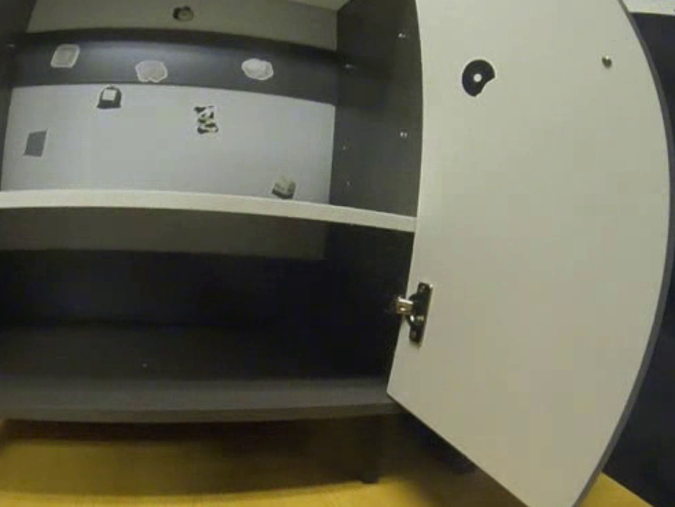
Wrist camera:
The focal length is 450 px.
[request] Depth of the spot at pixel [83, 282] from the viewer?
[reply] 50.5 cm.
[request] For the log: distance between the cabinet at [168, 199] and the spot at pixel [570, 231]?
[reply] 28.7 cm.
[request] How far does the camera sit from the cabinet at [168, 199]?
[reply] 32.0 cm.
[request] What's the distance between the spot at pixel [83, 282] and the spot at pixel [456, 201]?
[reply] 46.2 cm.
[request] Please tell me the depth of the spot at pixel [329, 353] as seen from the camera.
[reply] 50.6 cm.
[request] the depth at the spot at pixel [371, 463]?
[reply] 42.5 cm.
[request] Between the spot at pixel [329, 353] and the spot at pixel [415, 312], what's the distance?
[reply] 15.8 cm.
